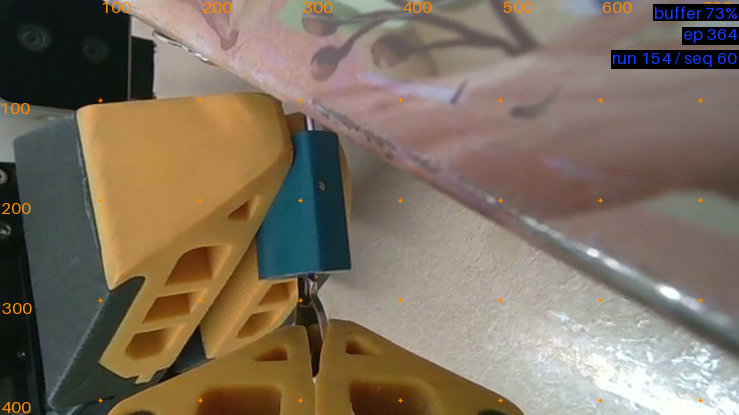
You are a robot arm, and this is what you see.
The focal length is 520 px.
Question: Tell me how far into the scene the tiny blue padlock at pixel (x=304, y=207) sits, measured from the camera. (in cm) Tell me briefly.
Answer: 9.2cm.

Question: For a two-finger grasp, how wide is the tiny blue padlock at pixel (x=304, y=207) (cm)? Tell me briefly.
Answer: Around 1.4cm, I'd say.

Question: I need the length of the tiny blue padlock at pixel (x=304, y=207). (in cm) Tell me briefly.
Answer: I'd guess 2.5cm.

